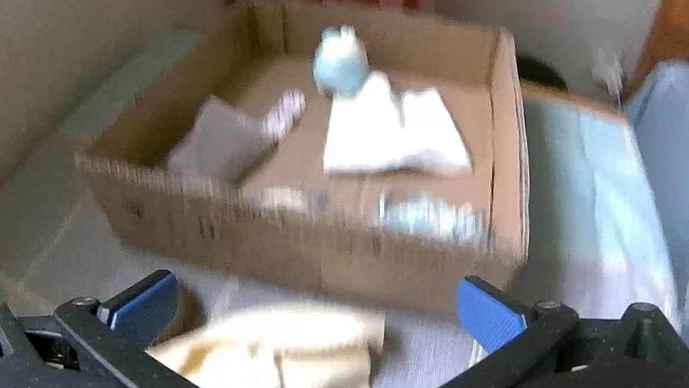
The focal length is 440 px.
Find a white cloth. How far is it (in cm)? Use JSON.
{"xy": [377, 130], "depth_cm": 31.3}
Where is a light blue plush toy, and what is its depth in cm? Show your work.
Location: (341, 67)
Endpoints: (334, 93), (352, 27)
Apparent span = √((352 - 334)² + (93 - 27)²) = 68 px
Physical span ≈ 6.0 cm
Distance = focal length × physical span / apparent span = 440 × 6.0 / 68 = 38.8 cm
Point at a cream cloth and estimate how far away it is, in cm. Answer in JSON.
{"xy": [306, 348], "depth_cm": 21.0}
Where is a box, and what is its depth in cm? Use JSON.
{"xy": [206, 222], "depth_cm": 23.0}
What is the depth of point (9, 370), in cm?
5.4
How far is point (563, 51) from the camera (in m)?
1.01
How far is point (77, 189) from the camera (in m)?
0.32
